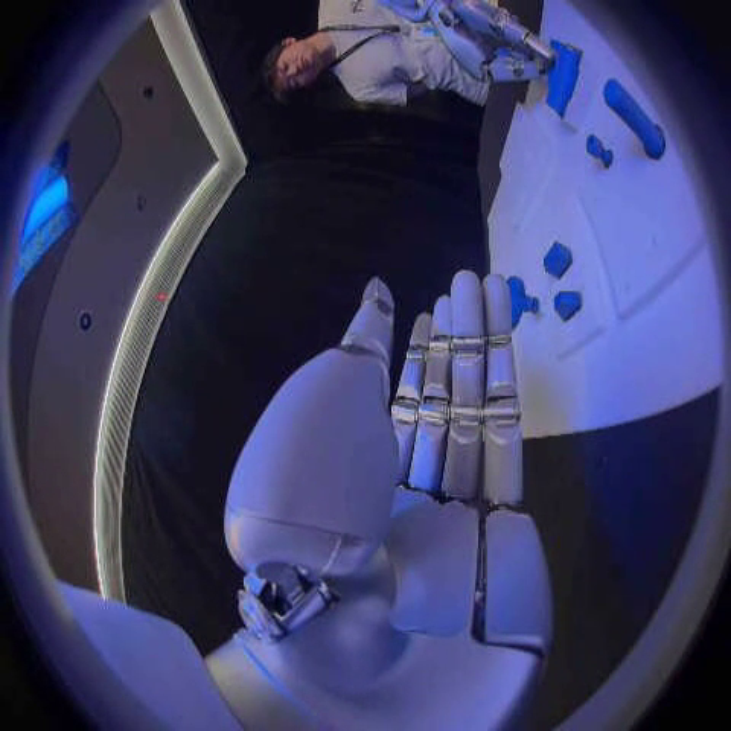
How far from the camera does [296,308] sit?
75.2 cm

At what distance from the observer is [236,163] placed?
4.163 feet

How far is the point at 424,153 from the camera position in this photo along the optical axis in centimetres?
83.6

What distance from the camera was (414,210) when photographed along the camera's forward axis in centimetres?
75.6

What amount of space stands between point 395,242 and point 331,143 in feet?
2.96

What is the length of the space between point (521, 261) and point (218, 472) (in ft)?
3.36

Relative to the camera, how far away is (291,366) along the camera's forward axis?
68.9 cm

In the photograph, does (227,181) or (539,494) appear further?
(227,181)

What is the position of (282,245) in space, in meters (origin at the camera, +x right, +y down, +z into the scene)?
(-0.409, -0.462, 0.871)

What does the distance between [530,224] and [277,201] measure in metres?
1.27

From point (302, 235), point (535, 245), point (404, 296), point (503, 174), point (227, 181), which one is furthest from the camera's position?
point (227, 181)

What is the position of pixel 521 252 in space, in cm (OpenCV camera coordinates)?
(20.6, -12.4, 21.6)

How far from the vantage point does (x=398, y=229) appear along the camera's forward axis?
29.33 inches

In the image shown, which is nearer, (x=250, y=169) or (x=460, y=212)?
(x=460, y=212)

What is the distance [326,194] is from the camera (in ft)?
2.98

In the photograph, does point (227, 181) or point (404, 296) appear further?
point (227, 181)

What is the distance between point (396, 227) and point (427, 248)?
15.2 cm

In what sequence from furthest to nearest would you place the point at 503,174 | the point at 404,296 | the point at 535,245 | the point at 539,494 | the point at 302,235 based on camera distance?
the point at 302,235 > the point at 404,296 > the point at 503,174 > the point at 535,245 > the point at 539,494

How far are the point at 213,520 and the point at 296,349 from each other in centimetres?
66.3

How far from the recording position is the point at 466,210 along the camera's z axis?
0.71 meters

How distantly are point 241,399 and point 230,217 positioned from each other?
114.2 cm

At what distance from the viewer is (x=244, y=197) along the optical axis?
3.778 ft

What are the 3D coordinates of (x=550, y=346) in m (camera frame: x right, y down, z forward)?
(0.166, -0.015, 0.143)
